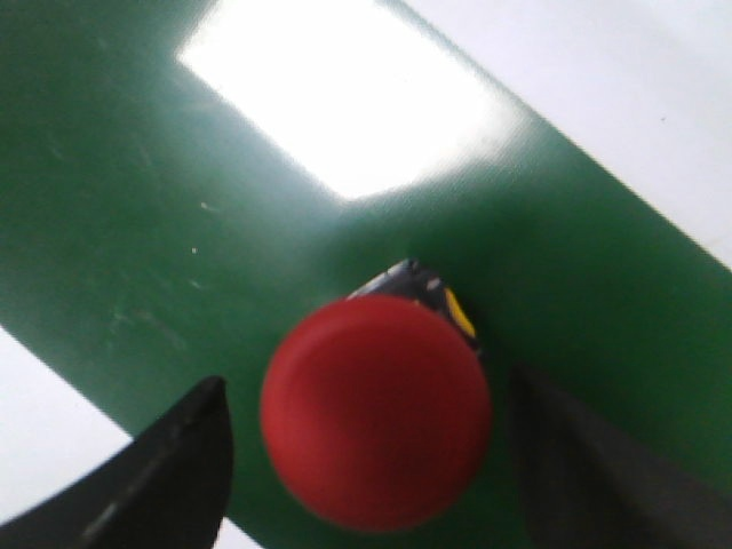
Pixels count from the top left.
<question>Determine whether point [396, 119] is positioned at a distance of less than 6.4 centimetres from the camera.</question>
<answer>Nope</answer>
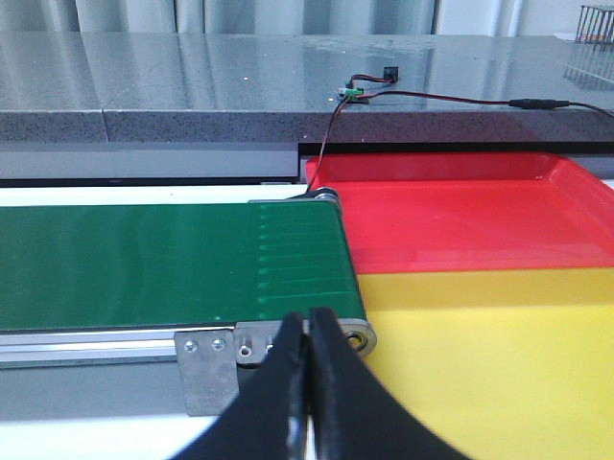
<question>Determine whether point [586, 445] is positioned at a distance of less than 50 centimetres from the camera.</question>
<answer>Yep</answer>
